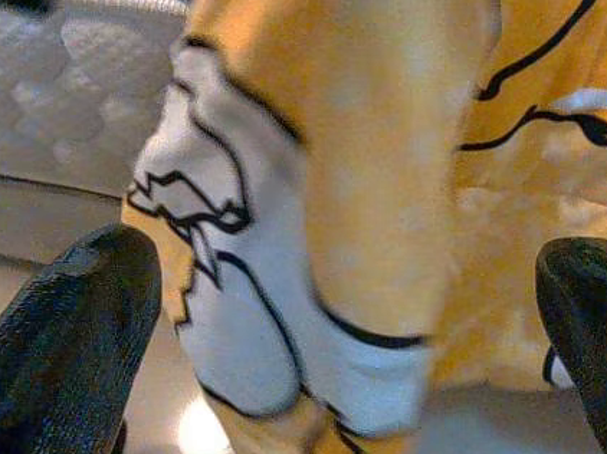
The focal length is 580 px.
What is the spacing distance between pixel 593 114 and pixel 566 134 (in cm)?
1.5

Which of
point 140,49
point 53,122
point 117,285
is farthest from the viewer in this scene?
point 53,122

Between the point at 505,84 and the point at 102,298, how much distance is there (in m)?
0.221

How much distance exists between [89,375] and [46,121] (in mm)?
386

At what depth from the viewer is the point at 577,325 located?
0.091 meters

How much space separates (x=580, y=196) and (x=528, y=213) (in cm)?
2.9

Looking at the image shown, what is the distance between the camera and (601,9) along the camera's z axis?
0.751 feet

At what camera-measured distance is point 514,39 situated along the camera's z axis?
238mm

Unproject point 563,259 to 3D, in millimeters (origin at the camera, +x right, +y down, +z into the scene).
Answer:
(44, 5, 97)

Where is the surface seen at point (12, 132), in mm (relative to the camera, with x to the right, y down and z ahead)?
(-224, -72, 439)

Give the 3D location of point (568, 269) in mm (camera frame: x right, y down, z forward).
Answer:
(43, 7, 93)

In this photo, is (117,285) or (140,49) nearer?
(117,285)

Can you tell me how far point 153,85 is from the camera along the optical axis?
13.82 inches

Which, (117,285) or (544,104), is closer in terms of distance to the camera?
(117,285)

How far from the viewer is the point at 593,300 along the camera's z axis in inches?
3.36

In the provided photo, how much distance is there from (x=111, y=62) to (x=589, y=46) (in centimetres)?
25.9

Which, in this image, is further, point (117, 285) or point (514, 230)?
point (514, 230)

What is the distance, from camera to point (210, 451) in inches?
26.95

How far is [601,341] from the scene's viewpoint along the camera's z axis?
84 millimetres

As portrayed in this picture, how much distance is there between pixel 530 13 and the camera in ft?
0.756

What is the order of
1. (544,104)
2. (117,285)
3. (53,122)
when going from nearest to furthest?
1. (117,285)
2. (544,104)
3. (53,122)

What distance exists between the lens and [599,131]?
26.8cm
